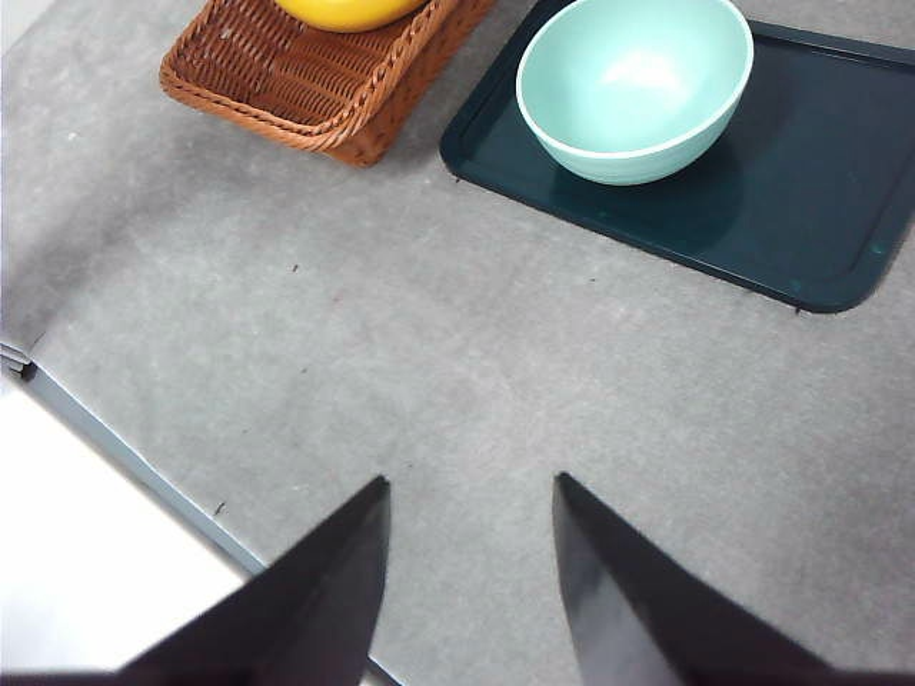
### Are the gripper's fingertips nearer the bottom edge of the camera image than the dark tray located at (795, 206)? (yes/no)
yes

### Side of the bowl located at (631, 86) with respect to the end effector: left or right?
right

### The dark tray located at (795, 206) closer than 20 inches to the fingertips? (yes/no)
yes

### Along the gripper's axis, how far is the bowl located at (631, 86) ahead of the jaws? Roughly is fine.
13 inches

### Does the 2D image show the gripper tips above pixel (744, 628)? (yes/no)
yes

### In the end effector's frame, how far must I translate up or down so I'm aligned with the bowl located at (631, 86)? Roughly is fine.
3 inches up

